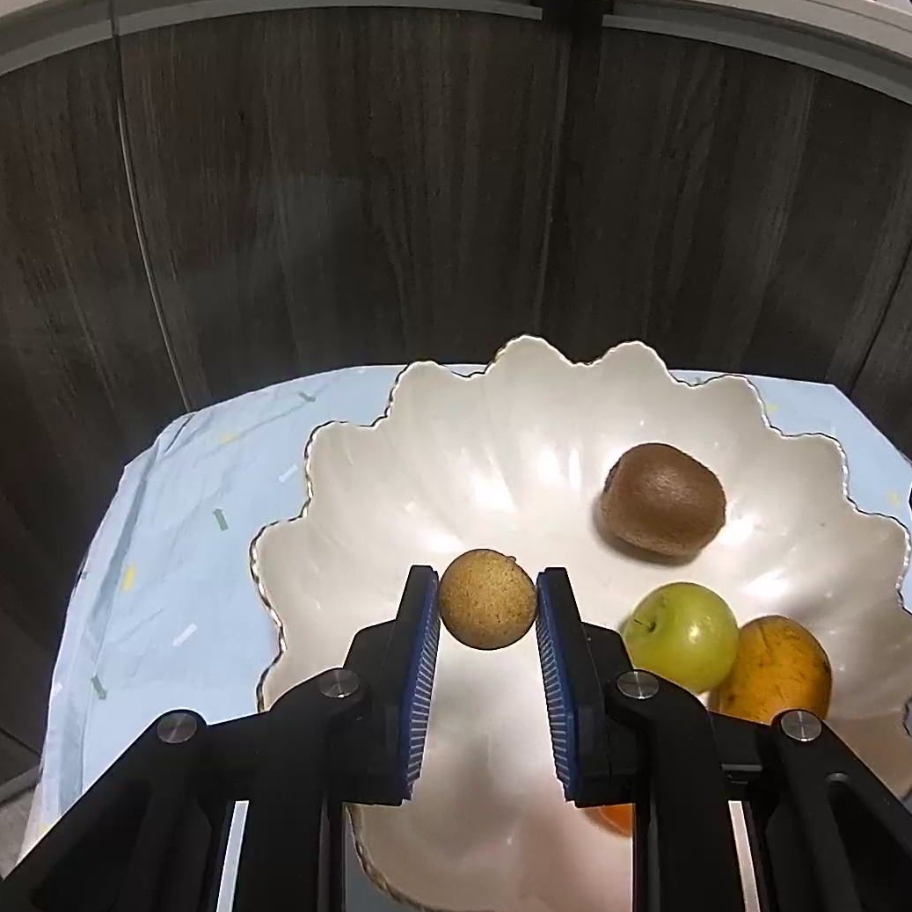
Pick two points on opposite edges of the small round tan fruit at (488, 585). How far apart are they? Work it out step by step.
Real size ≈ 2.2 cm
Opposite edges: (488, 550), (488, 651)
Apparent size = 651 − 550 = 101 px
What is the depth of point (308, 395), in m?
0.351
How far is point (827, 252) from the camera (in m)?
0.380
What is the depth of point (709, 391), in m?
0.280
